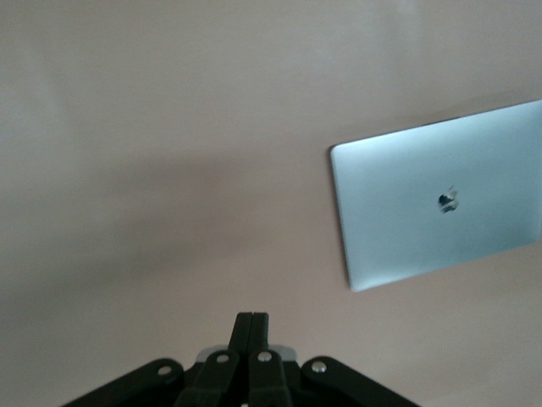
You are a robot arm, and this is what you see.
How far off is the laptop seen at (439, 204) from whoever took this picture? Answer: ~45.1 centimeters
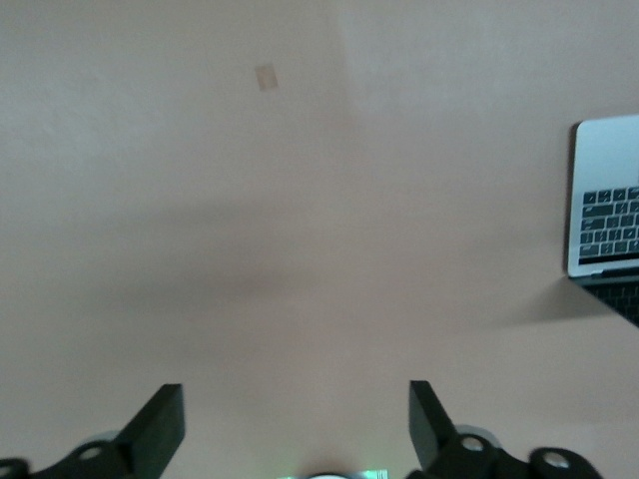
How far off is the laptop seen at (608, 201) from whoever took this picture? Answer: ~50.6 centimeters
